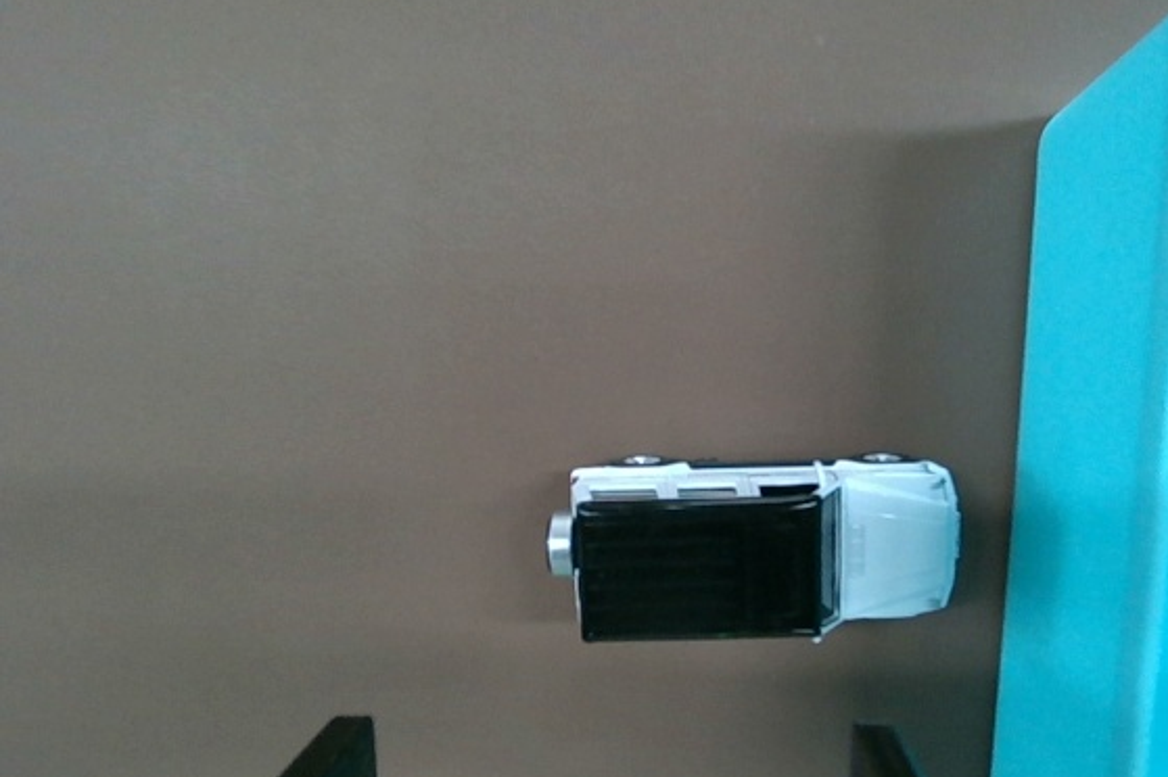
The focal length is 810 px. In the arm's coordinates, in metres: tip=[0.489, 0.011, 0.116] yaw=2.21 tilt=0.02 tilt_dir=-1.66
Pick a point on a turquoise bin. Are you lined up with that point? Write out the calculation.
Turquoise bin: pixel (1166, 732)
Where the gripper would land: (638, 621)
Error right in the image ≈ 0.187 m
Error up in the image ≈ -0.060 m
Image right, in the arm's axes = (cos(yaw), sin(yaw)) = (cos(2.21), sin(2.21)) = (-0.597, 0.803)
Image up, in the arm's axes = (-sin(yaw), cos(yaw)) = (-0.803, -0.597)
Move = error right × image right + error up × image up = 0.187 × (-0.597, 0.803) + (-0.060) × (-0.803, -0.597) = (-0.063, 0.186) m
Target = tip + move = (0.489, 0.011) + (-0.063, 0.186) = (0.426, 0.197) m
Distance to move = √((-0.063)² + 0.186²) = 0.196 m
Lined up (within 0.02 m)? 0.196 ≥ 0.02, so no
